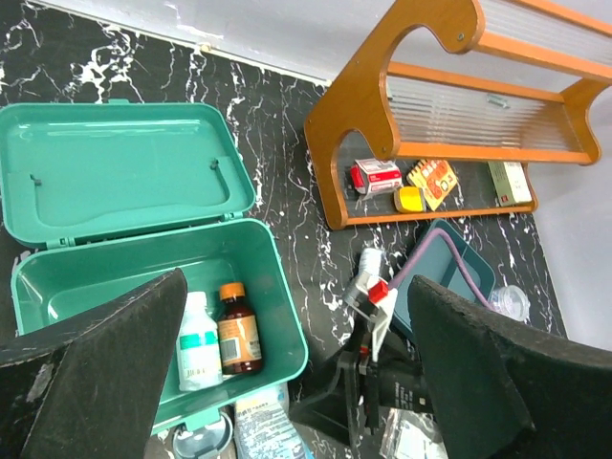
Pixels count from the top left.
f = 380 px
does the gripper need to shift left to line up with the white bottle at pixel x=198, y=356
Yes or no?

yes

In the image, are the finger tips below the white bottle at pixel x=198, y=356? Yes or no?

no

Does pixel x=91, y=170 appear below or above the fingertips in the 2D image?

above

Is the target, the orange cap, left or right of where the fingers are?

left

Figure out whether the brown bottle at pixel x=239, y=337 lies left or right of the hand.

left

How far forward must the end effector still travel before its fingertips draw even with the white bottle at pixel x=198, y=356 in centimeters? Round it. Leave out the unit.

7

